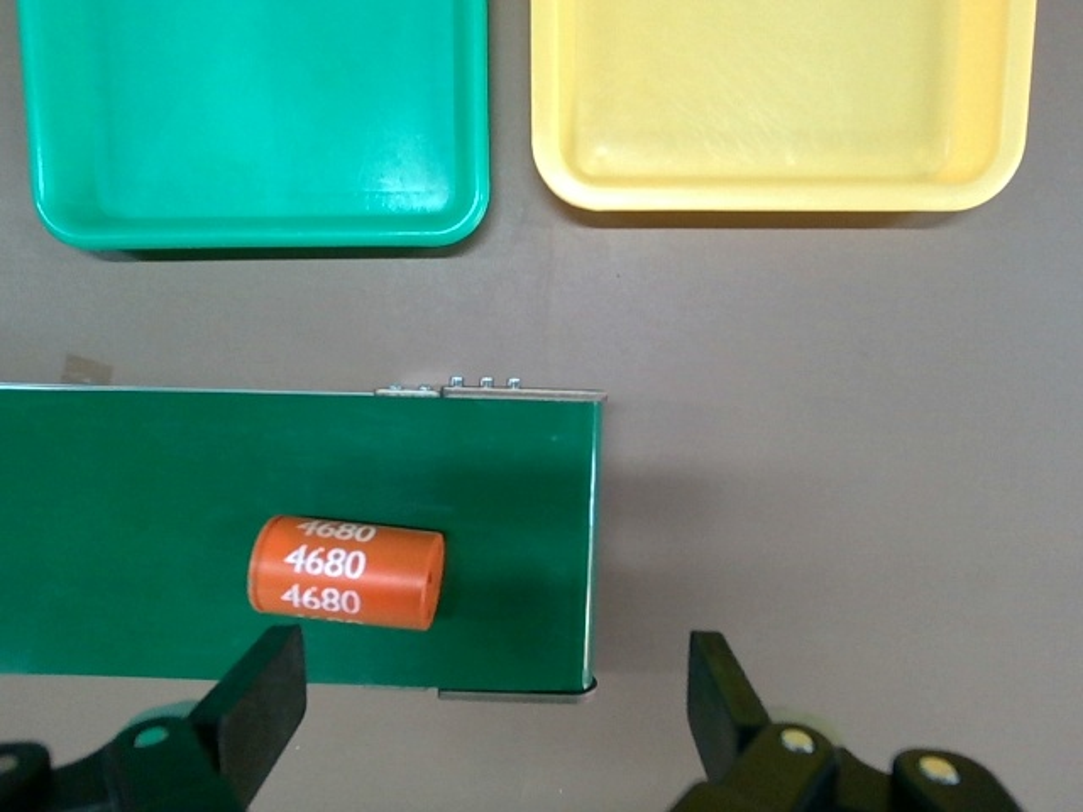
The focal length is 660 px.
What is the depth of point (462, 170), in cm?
36.8
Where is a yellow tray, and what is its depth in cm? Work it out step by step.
Position in the image: (999, 171)
Edge pixels: (532, 106), (1028, 106)
Apparent size = 1028 - 532 = 496 px
True size ~ 26.5 cm
Depth = focal length * true size / apparent size = 660 * 26.5 / 496 = 35.3 cm
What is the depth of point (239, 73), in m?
0.38
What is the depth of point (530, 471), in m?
0.33
